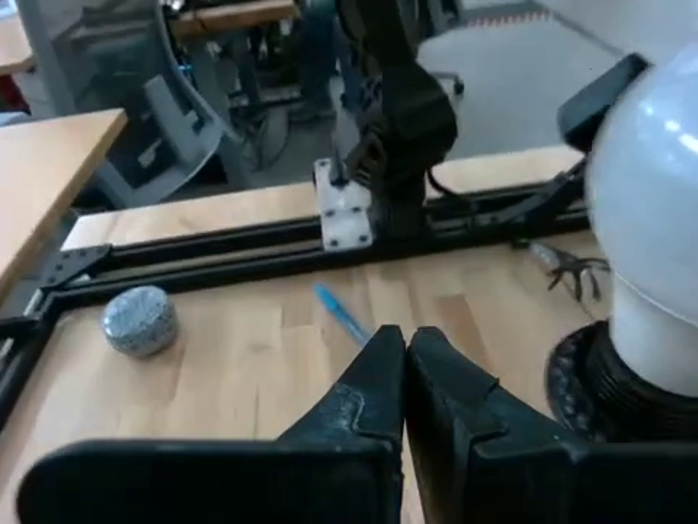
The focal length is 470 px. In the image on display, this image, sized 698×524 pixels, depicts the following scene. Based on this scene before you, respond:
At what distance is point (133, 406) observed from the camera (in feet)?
1.290

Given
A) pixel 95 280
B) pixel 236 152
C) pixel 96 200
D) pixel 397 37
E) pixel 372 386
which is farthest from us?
pixel 236 152

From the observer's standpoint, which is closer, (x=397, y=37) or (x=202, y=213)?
(x=397, y=37)

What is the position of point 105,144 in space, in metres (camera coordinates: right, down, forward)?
(-0.463, -0.223, 0.906)

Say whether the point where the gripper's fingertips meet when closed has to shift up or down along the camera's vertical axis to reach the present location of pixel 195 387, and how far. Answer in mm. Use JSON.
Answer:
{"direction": "down", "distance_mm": 86}

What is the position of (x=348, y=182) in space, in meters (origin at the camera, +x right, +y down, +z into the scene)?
(-0.001, -0.096, 0.572)

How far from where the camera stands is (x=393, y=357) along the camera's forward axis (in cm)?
8.5

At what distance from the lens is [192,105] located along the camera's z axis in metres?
1.477

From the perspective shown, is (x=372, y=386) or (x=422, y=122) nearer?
(x=372, y=386)

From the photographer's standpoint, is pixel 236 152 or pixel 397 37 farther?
pixel 236 152

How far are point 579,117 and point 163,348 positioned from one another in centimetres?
39.1

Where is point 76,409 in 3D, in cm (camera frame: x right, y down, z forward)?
(-22.9, 12.4, 39.8)

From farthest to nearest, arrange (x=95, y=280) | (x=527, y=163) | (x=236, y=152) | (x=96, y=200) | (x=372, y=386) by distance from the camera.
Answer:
1. (x=236, y=152)
2. (x=96, y=200)
3. (x=527, y=163)
4. (x=95, y=280)
5. (x=372, y=386)

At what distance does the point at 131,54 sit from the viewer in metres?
1.308

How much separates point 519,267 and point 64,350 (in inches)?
17.54

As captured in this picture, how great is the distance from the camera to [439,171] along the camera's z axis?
601 millimetres

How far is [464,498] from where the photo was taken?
0.062 metres

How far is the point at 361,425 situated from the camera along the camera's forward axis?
0.201 feet

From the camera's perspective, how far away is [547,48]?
10.173ft

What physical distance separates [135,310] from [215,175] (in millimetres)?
1457

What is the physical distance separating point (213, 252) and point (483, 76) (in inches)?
109.39

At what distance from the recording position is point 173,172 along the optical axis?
1.349m

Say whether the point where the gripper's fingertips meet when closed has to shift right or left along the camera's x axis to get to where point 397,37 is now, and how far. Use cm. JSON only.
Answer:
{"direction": "right", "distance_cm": 2.8}

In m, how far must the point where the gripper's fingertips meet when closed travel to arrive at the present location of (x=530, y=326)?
0.329

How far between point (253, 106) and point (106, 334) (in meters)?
2.528

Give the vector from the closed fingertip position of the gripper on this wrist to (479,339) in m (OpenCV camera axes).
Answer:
(0.098, 0.047, 0.291)

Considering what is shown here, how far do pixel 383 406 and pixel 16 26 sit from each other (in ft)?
7.753
